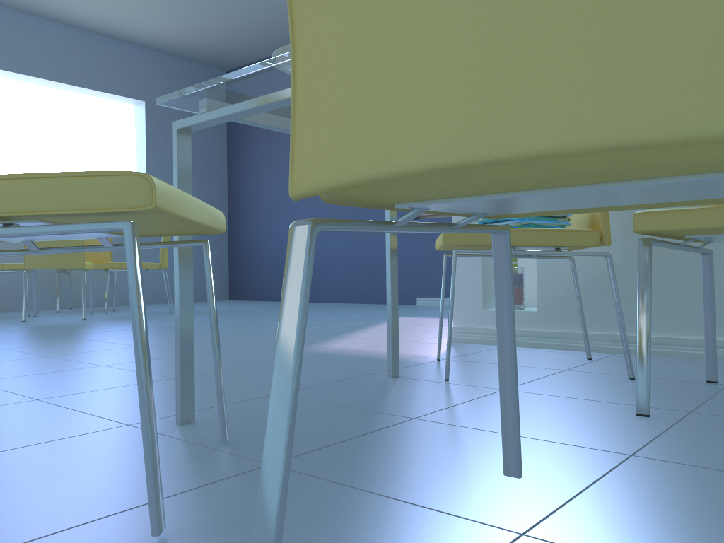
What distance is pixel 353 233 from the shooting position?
5669 mm

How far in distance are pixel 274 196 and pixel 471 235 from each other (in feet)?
16.3

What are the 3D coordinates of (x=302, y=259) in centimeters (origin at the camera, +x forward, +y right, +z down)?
(48, -4, -1)

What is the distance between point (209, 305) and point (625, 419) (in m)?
0.76

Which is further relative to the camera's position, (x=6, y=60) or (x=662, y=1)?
(x=6, y=60)

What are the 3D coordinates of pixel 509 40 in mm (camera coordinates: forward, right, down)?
(359, 84, -132)

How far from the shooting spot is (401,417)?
1175mm

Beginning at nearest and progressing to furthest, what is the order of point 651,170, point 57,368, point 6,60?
1. point 651,170
2. point 57,368
3. point 6,60

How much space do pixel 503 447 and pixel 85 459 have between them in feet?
2.00

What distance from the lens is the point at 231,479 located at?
2.73ft

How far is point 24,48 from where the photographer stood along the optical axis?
5255mm

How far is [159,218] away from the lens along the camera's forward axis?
725 millimetres

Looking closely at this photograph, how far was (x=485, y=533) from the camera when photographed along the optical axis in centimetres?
65

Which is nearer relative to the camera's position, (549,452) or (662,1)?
(662,1)

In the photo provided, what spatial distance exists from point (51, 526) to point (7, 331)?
2.91 m

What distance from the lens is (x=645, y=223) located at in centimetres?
114

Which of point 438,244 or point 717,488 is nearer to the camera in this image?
point 717,488

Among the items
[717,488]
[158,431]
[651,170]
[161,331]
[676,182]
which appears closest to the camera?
[651,170]

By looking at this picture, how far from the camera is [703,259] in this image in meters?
1.44

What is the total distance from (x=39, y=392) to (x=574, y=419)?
47.3 inches

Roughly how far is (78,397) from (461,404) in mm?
855

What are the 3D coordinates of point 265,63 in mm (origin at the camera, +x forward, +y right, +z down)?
(931, -143, -308)

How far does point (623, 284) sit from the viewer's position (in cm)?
201
